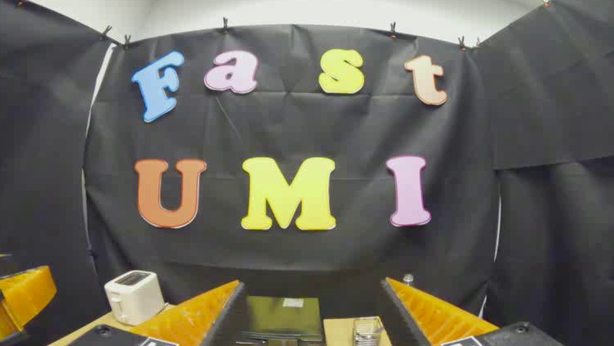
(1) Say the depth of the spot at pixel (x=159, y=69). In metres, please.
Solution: Approximately 0.880 metres.
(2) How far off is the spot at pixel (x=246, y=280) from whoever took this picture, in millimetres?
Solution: Approximately 905 millimetres.
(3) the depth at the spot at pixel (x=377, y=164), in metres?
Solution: Approximately 1.007 metres.
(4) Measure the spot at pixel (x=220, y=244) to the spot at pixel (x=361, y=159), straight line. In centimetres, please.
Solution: Approximately 65.8 centimetres.
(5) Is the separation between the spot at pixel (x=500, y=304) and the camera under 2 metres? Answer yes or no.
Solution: Yes.
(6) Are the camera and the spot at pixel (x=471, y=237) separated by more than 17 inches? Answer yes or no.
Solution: Yes.
